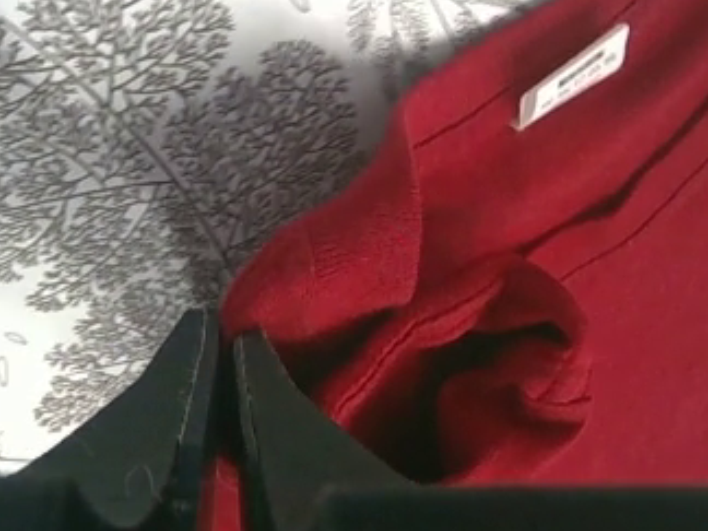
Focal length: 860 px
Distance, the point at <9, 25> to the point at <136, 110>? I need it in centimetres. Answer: 2.9
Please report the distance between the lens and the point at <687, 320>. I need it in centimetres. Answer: 30.5
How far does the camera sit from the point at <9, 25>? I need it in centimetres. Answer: 13.1
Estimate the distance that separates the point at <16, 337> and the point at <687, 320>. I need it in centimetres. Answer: 22.4
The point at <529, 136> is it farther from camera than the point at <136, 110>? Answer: yes
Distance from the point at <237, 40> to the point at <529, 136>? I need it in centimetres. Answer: 7.8
